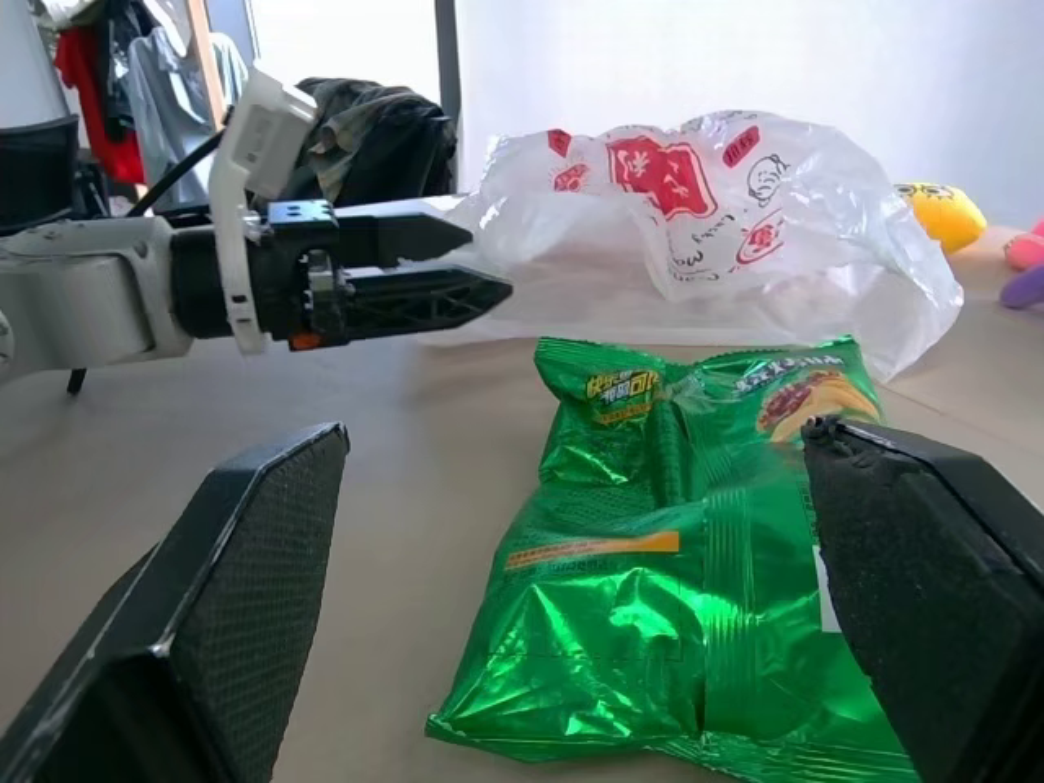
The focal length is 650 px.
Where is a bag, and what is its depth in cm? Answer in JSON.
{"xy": [741, 227], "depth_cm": 34.8}
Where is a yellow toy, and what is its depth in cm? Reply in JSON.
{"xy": [951, 219], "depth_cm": 49.1}
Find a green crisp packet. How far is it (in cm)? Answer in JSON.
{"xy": [658, 615], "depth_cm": 14.7}
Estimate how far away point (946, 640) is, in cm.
6.6
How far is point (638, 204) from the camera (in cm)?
34.7
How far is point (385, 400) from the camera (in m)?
0.308
